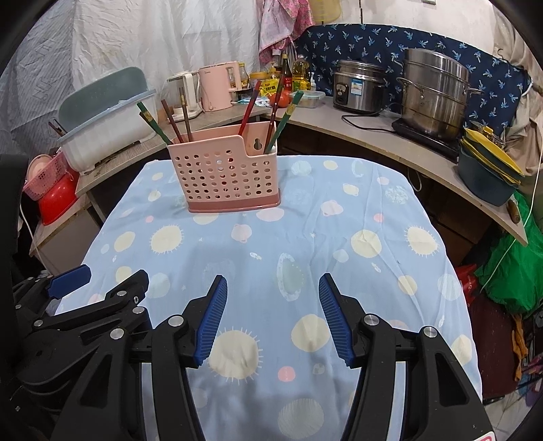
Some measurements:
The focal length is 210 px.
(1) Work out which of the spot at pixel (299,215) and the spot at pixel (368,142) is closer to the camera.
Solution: That would be the spot at pixel (299,215).
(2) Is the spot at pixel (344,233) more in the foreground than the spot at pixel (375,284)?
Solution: No.
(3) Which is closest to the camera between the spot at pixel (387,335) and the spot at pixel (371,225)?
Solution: The spot at pixel (387,335) is nearer the lens.
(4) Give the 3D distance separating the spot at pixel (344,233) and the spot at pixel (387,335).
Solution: Straight line: 0.273 metres.
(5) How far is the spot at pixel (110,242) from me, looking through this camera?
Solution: It's about 0.347 metres away.
